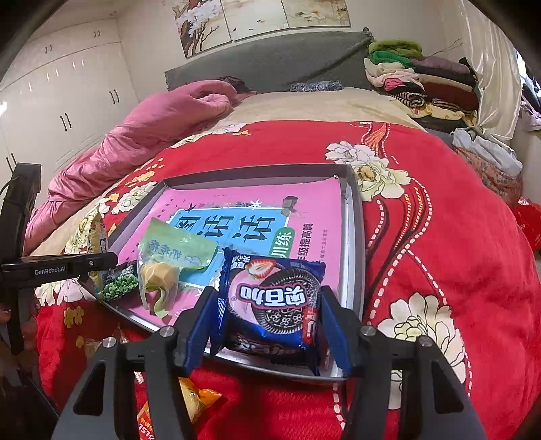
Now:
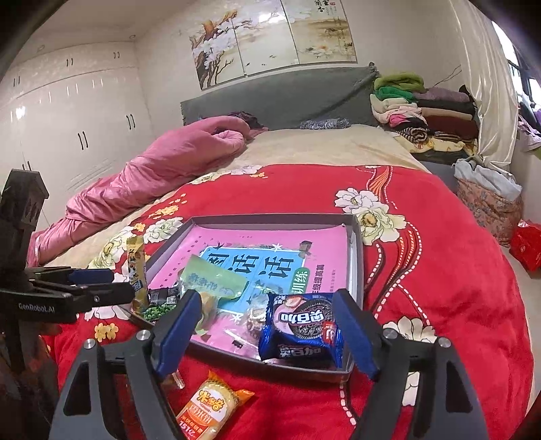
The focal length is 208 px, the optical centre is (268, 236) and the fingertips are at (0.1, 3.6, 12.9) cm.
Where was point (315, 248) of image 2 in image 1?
[302, 204]
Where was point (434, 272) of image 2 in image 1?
[449, 237]
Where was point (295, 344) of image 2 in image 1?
[258, 339]
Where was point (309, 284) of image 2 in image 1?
[294, 248]
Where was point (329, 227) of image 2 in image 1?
[319, 180]
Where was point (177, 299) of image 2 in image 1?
[134, 271]
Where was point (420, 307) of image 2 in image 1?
[435, 281]
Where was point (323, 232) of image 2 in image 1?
[312, 185]
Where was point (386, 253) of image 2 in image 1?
[390, 211]
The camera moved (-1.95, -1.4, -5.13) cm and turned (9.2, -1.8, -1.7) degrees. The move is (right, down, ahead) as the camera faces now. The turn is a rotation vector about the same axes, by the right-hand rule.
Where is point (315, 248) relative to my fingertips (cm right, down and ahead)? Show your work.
Same point in image 1: (302, 204)
Lens distortion: small
With the camera's turn undone = (302, 204) rotated by (-9.2, 1.8, 1.7) degrees = (309, 239)
Disparity in y = 239 - 248 = -9 px, too small to triangulate
Depth ~ 28.5 cm
Right of the camera ~ 6.6 cm
Down from the camera ~ 1.6 cm
From the fingertips = (right, down, depth) - fingertips = (6.6, 1.6, 28.5) - (0.1, 3.6, 12.9) = (6.5, -2.0, 15.6) cm
Would closing now pinch that exact spot? no
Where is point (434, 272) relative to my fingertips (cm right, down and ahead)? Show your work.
Same point in image 1: (449, 237)
Lens distortion: too large to triangulate
Depth ~ 18.9 cm
Right of the camera ~ 20.1 cm
Down from the camera ~ 4.3 cm
From the fingertips = (right, down, depth) - fingertips = (20.1, 4.3, 18.9) - (0.1, 3.6, 12.9) = (20.0, 0.7, 6.0) cm
Would closing now pinch that exact spot? no
